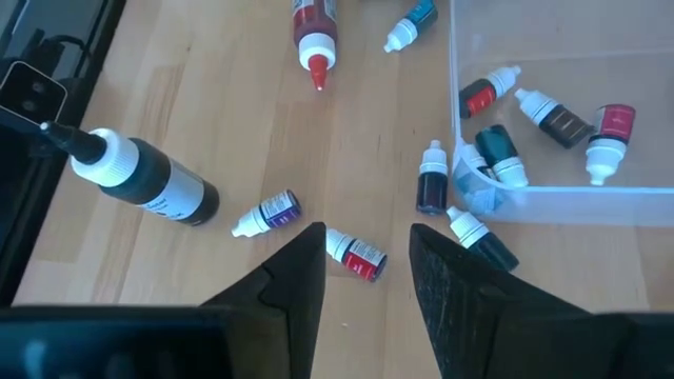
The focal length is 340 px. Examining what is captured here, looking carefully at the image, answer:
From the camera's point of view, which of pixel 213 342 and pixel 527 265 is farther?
pixel 527 265

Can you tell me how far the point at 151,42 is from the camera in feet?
1.061

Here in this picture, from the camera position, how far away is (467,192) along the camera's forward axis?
20.3cm

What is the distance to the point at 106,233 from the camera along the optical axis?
261 millimetres

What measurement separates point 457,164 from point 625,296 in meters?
0.115

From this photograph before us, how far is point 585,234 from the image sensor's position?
0.659 feet

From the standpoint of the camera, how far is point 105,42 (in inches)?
13.22

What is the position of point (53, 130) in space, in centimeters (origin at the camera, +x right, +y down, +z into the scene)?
(-12.1, -2.6, 14.5)

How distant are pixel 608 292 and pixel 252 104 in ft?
0.879

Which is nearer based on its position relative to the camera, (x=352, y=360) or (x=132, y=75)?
(x=352, y=360)

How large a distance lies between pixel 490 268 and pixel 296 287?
4.3 cm

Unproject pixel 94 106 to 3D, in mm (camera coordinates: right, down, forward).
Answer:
(-221, -75, 309)

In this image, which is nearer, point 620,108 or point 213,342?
point 213,342

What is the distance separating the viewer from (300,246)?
0.087m

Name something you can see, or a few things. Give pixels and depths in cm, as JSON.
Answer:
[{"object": "small red bottle", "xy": [356, 254], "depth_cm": 20.4}]

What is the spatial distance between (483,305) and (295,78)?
0.248m

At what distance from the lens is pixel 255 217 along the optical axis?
0.739 feet

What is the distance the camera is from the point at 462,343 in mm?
73
